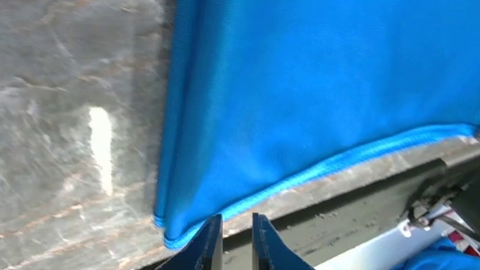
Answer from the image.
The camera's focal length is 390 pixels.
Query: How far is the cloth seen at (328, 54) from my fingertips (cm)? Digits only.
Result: 7.6
